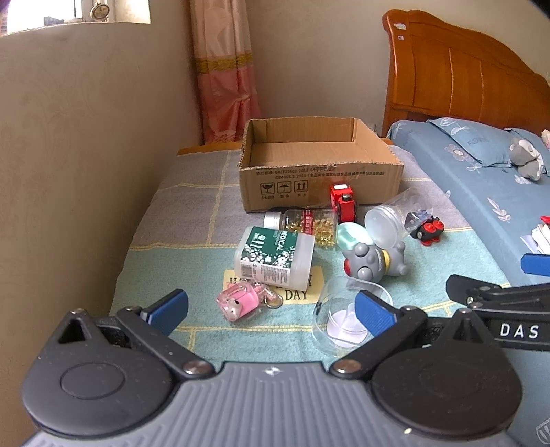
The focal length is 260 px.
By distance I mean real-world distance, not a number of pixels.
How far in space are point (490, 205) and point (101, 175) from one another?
986mm

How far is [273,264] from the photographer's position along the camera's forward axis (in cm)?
26.6

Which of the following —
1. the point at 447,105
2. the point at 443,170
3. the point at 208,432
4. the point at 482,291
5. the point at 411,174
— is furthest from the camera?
the point at 447,105

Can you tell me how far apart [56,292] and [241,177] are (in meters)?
0.31

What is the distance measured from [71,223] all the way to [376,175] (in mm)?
454

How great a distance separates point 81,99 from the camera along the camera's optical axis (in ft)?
0.90

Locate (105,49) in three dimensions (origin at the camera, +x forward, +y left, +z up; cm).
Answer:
(29.6, 30.1, 32.6)

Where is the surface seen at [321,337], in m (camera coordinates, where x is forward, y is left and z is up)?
(0.231, -0.048, -0.103)

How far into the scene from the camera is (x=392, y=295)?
274mm

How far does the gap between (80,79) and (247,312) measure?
0.42 m

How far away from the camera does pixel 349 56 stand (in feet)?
3.45

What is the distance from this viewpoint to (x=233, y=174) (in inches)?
19.13

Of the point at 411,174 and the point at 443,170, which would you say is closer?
the point at 411,174

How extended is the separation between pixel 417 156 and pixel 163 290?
3.390 ft

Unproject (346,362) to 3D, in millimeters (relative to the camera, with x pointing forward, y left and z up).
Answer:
(61, -20, -35)

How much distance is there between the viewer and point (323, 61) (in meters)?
1.07

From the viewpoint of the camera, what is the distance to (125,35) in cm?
34.5

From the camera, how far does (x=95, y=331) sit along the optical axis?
7.1cm

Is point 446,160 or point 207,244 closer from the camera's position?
point 207,244

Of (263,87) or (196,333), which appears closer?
(196,333)

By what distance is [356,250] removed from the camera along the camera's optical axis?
0.28 metres

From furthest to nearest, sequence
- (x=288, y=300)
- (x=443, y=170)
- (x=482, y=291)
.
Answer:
(x=443, y=170) → (x=288, y=300) → (x=482, y=291)

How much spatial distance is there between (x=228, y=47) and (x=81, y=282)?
2.872ft
